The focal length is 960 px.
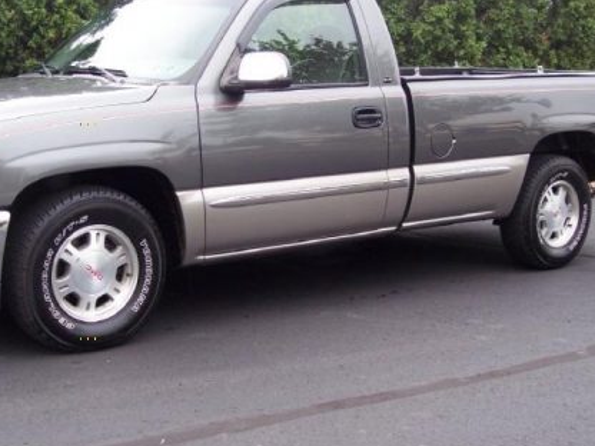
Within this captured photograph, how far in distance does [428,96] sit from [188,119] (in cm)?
178

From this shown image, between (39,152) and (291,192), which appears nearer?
(39,152)

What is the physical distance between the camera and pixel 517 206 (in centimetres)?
696

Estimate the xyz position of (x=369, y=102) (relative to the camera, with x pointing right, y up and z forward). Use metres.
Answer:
(0.44, 0.74, 5.89)

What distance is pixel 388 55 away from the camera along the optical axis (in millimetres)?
6094

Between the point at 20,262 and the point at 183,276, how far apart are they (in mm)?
2132

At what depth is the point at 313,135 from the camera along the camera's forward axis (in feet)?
18.4

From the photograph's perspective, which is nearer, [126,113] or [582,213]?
[126,113]

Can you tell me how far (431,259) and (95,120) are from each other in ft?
11.5

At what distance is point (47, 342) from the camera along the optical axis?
487 centimetres

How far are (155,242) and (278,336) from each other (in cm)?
90

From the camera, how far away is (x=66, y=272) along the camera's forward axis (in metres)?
4.89

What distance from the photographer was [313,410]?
4.34 m

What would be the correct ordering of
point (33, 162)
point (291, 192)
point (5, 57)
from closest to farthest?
point (33, 162) < point (291, 192) < point (5, 57)

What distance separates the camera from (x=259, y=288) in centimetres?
652

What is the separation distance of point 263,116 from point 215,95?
1.04ft

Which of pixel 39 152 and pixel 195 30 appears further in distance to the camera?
pixel 195 30

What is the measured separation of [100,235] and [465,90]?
2738 millimetres

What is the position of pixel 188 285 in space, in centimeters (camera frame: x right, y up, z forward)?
(-75, -42, 654)

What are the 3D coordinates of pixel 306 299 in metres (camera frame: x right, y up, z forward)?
(0.06, -0.50, 6.25)

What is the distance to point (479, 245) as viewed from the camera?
8.11 meters

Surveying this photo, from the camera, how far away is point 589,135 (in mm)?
7278

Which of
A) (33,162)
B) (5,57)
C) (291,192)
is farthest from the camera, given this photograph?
(5,57)
